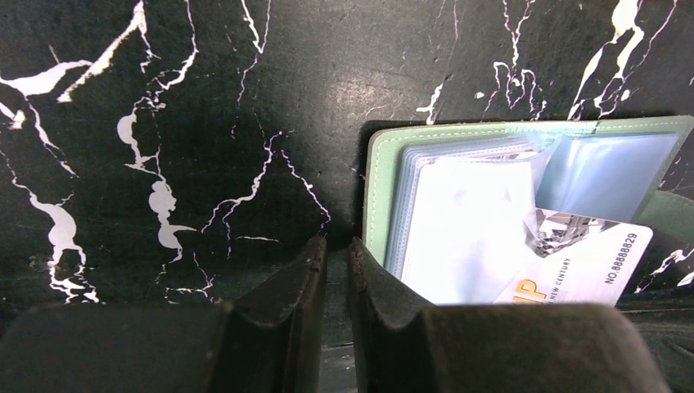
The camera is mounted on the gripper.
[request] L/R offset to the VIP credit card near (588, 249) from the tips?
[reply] 9.9 centimeters to the right, approximately.
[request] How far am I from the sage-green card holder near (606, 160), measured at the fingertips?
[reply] The sage-green card holder near (606, 160) is 12.6 centimeters away.
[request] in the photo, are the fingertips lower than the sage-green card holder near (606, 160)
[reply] Yes.
